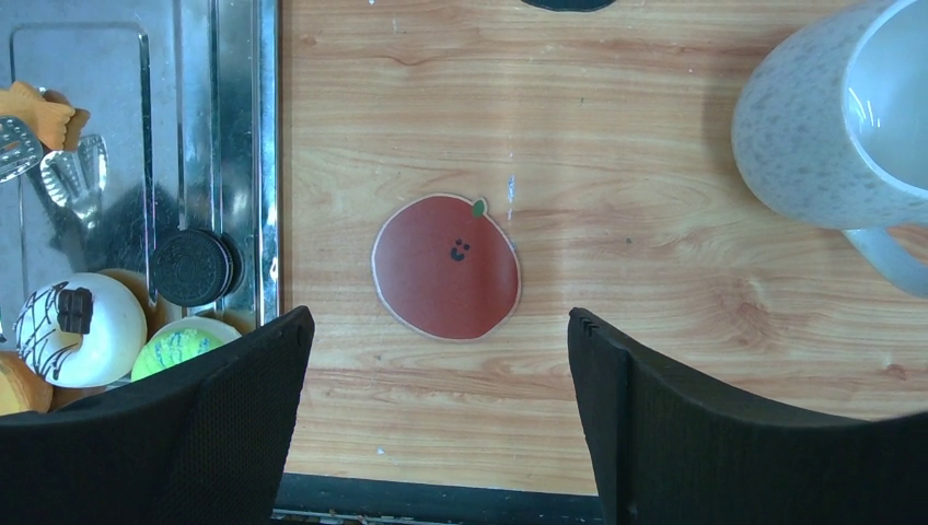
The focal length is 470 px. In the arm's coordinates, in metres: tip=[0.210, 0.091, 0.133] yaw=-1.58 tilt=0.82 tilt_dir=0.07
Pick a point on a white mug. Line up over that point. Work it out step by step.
White mug: at (830, 128)
Going straight down, the gripper lands at: (468, 282)
Error right in the image ≈ 0.140 m
Error up in the image ≈ 0.067 m
Image right, in the arm's axes = (cos(yaw), sin(yaw)) = (cos(-1.58), sin(-1.58)) = (-0.009, -1.000)
Image up, in the arm's axes = (-sin(yaw), cos(yaw)) = (1.000, -0.009)
Move = error right × image right + error up × image up = 0.140 × (-0.009, -1.000) + 0.067 × (1.000, -0.009) = (0.066, -0.141) m
Goal = tip + move = (0.210, 0.091) + (0.066, -0.141) = (0.276, -0.050) m
Distance to move = √(0.066² + (-0.141)²) = 0.156 m
Lined up before the move (within 0.02 m)? 0.156 ≥ 0.02, so no
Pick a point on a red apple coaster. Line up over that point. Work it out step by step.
Red apple coaster: at (442, 257)
Going straight down, the gripper lands at: (468, 282)
Error right in the image ≈ -0.015 m
Error up in the image ≈ 0.015 m
Image right, in the arm's axes = (cos(yaw), sin(yaw)) = (cos(-1.58), sin(-1.58)) = (-0.009, -1.000)
Image up, in the arm's axes = (-sin(yaw), cos(yaw)) = (1.000, -0.009)
Move = error right × image right + error up × image up = -0.015 × (-0.009, -1.000) + 0.015 × (1.000, -0.009) = (0.015, 0.015) m
Goal = tip + move = (0.210, 0.091) + (0.015, 0.015) = (0.225, 0.106) m
Distance to move = √(0.015² + 0.015²) = 0.021 m
Lined up before the move (within 0.02 m)? 0.021 ≥ 0.02, so no
